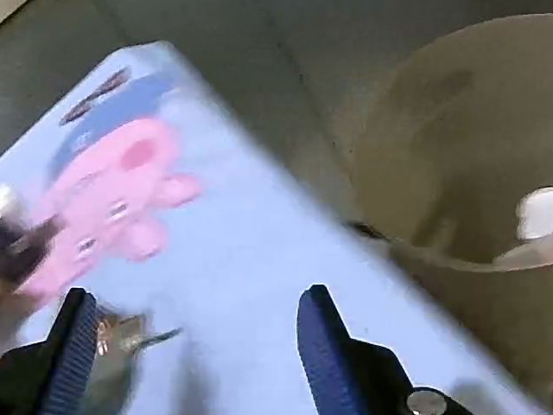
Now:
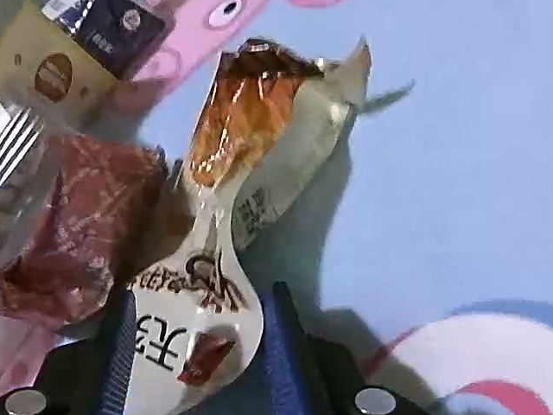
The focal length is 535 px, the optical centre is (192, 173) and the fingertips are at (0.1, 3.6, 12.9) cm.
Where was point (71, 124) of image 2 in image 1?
out of view
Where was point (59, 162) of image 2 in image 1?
out of view
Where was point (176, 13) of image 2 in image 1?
[53, 239]
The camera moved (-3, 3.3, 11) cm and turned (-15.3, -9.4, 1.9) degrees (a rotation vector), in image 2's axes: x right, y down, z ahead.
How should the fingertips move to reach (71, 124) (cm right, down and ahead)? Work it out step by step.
Same point in image 1: out of view, so can't triangulate
Depth by eye: about 25.6 cm
Right of the camera = (x - centre x) * depth / focal length = (71 - 192) * 25.6 / 535 = -5.8 cm
Down from the camera = (y - centre y) * depth / focal length = (124 - 173) * 25.6 / 535 = -2.3 cm
From the fingertips = (right, down, depth) - fingertips = (-5.8, -2.3, 25.6) - (0.1, 3.6, 12.9) = (-5.9, -5.9, 12.7) cm
Between the fingers? no
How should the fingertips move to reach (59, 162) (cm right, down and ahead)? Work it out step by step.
Same point in image 1: out of view, so can't triangulate
Depth by eye: about 18.2 cm
Right of the camera: about -4.7 cm
Down from the camera: about -0.4 cm
From the fingertips = (right, down, depth) - fingertips = (-4.7, -0.4, 18.2) - (0.1, 3.6, 12.9) = (-4.8, -4.0, 5.3) cm
Between the fingers? no
